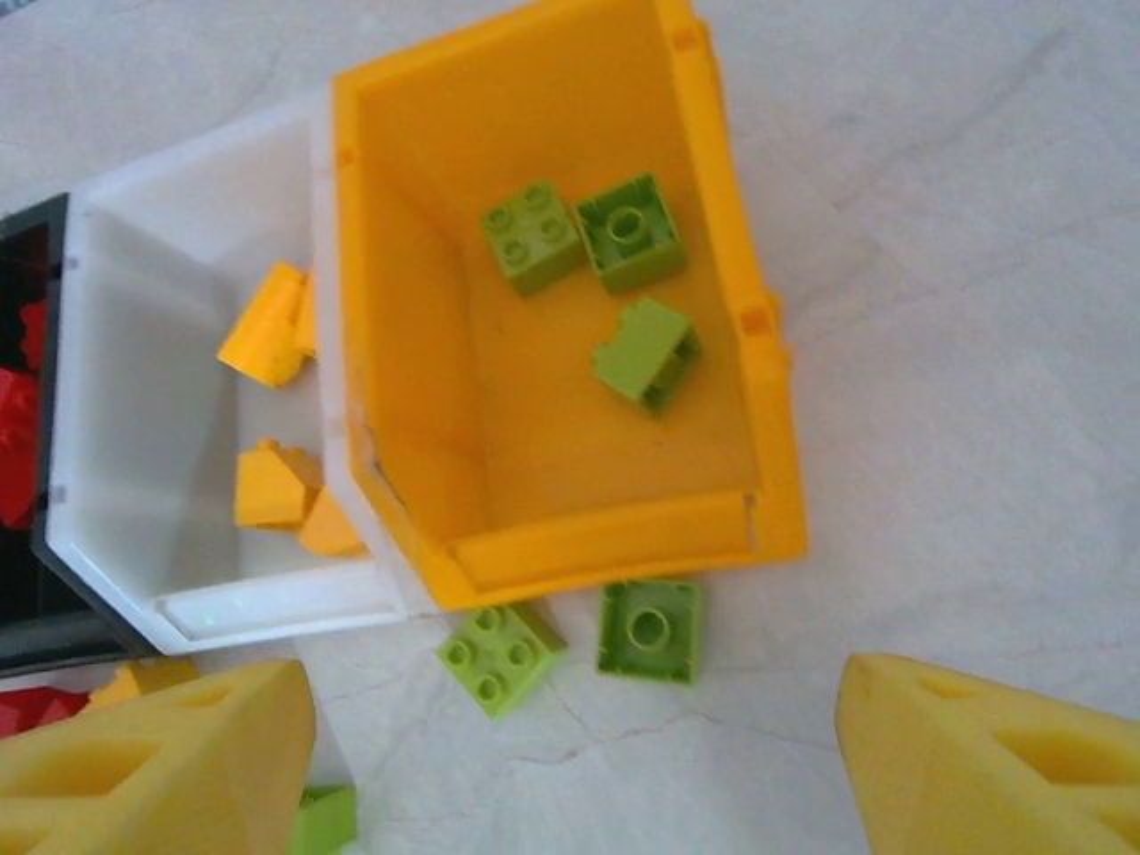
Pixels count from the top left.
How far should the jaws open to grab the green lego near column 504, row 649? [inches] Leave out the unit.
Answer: 1.4
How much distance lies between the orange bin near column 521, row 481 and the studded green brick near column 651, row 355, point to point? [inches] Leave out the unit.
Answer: 2.9
